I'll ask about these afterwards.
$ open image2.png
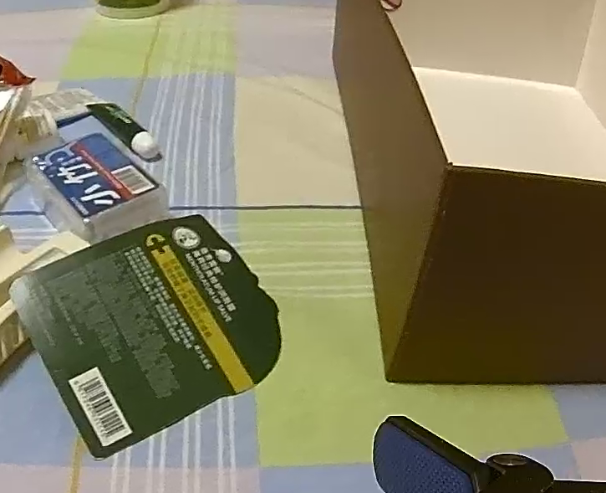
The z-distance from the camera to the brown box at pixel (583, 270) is 23.7 cm.
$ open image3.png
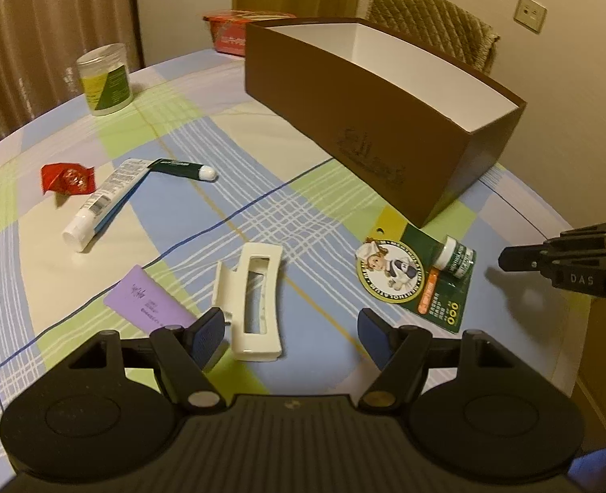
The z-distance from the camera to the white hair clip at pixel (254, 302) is 21.5 cm.
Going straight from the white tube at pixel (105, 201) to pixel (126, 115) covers 21.0 cm.
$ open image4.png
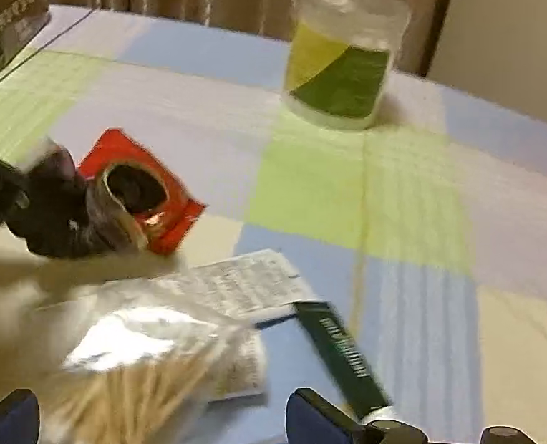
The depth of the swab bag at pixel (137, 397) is 17.6 cm.
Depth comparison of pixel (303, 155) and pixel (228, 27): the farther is pixel (228, 27).
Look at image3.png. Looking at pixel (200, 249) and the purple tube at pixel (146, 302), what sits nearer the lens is the purple tube at pixel (146, 302).
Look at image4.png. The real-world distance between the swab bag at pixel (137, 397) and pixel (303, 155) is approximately 23.0 cm.
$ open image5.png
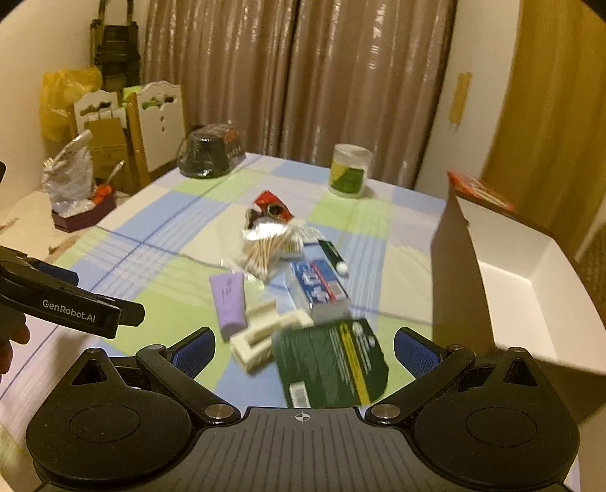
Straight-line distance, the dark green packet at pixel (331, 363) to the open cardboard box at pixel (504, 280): 39.1 cm.
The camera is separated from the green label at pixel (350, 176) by 55.5 cm.
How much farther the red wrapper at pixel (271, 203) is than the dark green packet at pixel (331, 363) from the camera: 21.6 cm.
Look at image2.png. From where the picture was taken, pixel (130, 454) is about 23.8 cm away.
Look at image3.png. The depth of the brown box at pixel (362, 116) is 27.0 cm.
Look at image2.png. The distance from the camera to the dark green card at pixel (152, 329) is 26.6 cm.
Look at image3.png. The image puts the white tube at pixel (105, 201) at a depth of 23.9 cm.
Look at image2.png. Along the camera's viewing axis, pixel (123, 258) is 27.7 cm out.
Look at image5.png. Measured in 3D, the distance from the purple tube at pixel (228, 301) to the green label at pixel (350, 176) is 38.3 cm.
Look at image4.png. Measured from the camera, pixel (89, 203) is 20.5 cm away.
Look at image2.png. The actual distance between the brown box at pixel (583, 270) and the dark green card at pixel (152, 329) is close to 18.5 cm.
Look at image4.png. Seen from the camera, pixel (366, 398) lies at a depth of 21.8 cm.
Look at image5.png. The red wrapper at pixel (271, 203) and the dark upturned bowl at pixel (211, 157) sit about 21.9 cm from each other.
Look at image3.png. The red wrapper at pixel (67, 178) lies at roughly 24.7 cm from the camera.
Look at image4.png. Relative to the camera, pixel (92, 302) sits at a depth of 20.4 cm.
